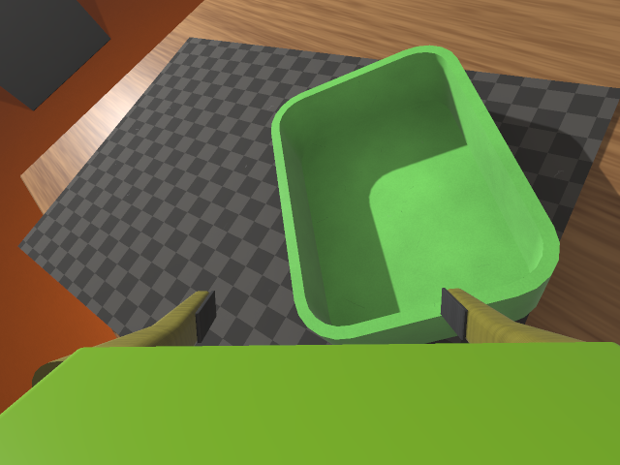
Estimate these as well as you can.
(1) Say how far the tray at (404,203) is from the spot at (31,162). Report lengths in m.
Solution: About 2.162 meters apart.
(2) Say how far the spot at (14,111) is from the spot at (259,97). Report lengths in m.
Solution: About 2.527 meters apart.
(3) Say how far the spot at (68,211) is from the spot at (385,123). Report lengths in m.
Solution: About 0.295 meters apart.
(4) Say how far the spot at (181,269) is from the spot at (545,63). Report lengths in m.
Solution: About 0.282 meters apart.
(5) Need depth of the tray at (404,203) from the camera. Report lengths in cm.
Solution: Looks like 23.5 centimeters.
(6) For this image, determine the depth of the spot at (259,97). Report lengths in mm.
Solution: Roughly 335 millimeters from the viewpoint.
